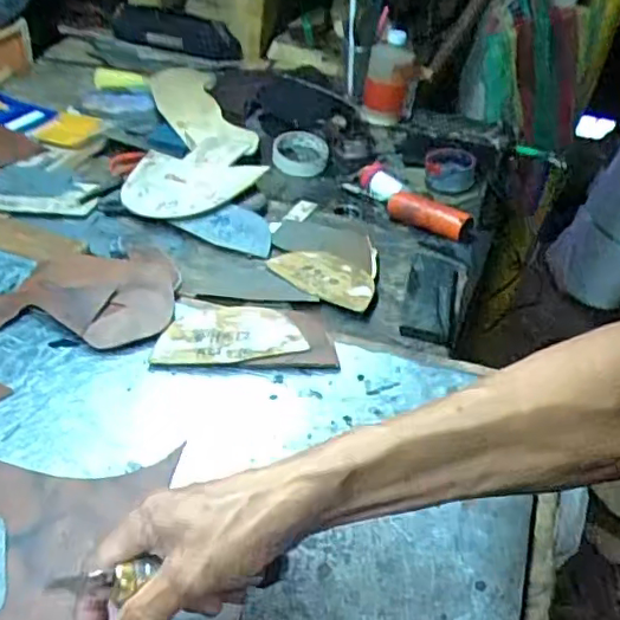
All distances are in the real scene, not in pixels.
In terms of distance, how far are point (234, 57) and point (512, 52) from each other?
1.692 feet

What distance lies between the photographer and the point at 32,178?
34.59 inches

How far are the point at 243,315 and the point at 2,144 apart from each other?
1.688 ft

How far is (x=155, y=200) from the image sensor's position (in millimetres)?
857

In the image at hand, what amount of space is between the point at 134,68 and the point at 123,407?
0.814m

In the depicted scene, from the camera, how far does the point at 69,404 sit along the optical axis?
0.580 meters

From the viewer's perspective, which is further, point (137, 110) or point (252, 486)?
point (137, 110)

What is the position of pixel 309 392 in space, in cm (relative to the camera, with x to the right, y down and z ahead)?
(-0.1, 7.4, 59.9)

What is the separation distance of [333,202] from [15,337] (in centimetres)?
48.9

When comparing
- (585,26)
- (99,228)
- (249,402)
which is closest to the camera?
(249,402)

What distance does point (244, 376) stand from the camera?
612mm

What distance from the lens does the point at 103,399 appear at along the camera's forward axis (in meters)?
0.588

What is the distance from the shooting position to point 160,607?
0.342 meters

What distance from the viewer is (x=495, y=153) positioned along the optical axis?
3.406ft

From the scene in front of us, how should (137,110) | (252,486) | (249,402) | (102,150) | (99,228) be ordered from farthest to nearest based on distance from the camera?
(137,110)
(102,150)
(99,228)
(249,402)
(252,486)

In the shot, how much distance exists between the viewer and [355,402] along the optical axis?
1.940 ft

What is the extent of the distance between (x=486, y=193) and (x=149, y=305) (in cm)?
59.1

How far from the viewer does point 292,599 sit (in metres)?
0.452

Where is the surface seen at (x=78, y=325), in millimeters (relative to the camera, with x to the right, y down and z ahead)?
(-222, 15, 636)

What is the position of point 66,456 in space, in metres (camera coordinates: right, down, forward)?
(-0.196, 0.118, 0.534)

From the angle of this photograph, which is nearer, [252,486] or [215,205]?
[252,486]

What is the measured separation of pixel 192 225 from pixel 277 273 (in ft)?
0.442

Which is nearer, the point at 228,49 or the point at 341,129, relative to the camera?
the point at 341,129
